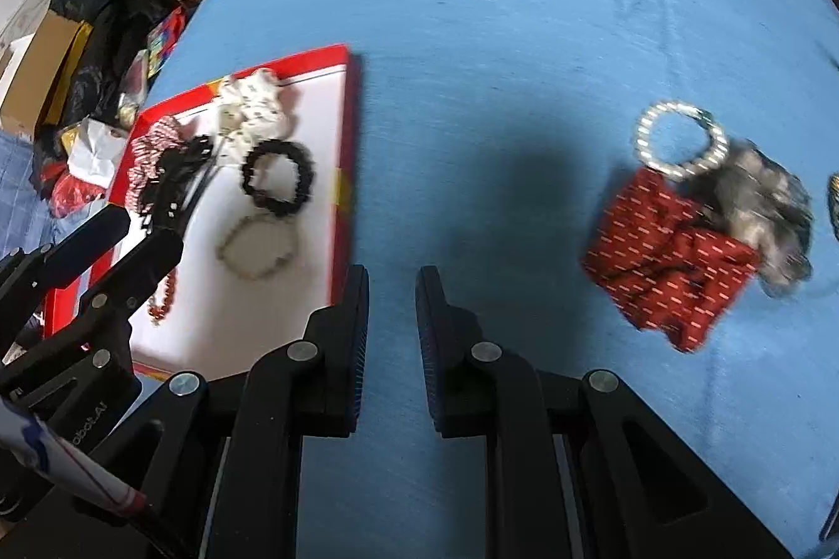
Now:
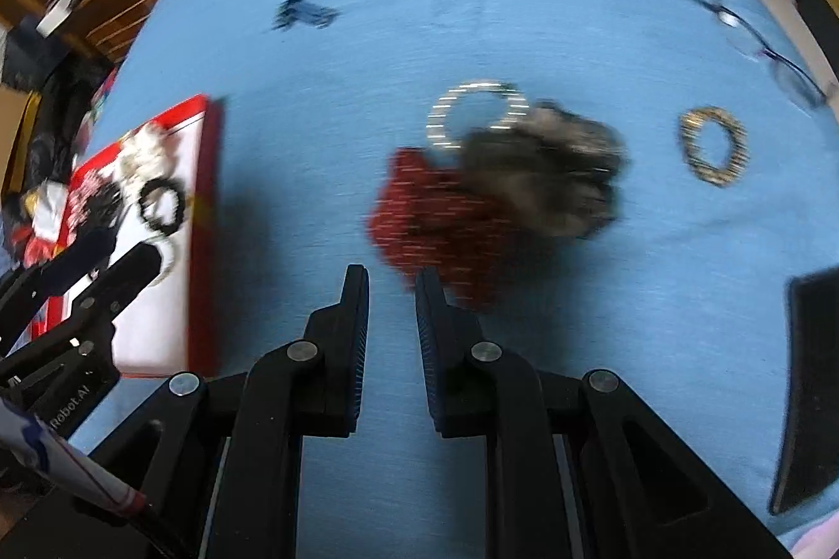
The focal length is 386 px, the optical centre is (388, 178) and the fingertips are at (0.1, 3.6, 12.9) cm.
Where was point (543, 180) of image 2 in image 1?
[776, 230]
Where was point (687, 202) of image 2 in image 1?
[828, 260]
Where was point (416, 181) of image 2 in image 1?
[662, 208]
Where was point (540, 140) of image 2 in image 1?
[756, 185]
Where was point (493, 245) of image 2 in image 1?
[730, 288]
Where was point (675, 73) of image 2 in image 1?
[825, 136]
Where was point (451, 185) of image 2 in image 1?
[695, 218]
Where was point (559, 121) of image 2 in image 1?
[761, 165]
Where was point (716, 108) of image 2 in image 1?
out of view
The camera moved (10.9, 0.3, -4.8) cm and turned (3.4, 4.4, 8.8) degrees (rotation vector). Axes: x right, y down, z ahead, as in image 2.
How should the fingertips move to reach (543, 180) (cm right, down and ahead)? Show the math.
In image 1: (776, 230)
Lens distortion: too large to triangulate
Estimated depth ≈ 17.4 cm
Right of the camera ≈ 7.4 cm
Down from the camera ≈ 0.1 cm
From the fingertips = (right, down, depth) − fingertips = (7.4, 0.1, 17.4) − (0.1, 3.6, 12.9) = (7.3, -3.5, 4.5) cm
Between the fingers? no
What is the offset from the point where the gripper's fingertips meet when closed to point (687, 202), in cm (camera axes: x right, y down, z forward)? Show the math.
In image 1: (828, 260)
Lens distortion: too large to triangulate
Estimated depth ≈ 19.0 cm
Right of the camera ≈ 19.0 cm
Down from the camera ≈ 1.5 cm
From the fingertips = (right, down, depth) − fingertips = (19.0, 1.5, 19.0) − (0.1, 3.6, 12.9) = (18.9, -2.1, 6.1) cm
Between the fingers? no
